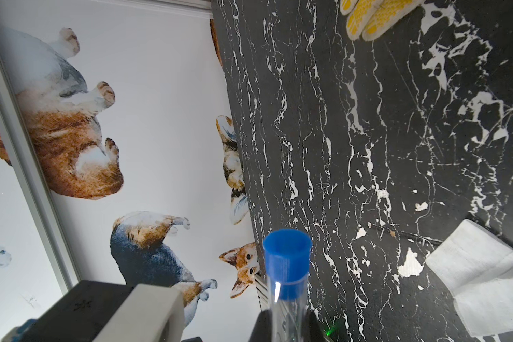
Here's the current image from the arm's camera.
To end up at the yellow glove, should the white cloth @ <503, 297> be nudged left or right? left
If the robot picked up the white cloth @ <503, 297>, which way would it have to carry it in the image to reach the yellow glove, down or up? up
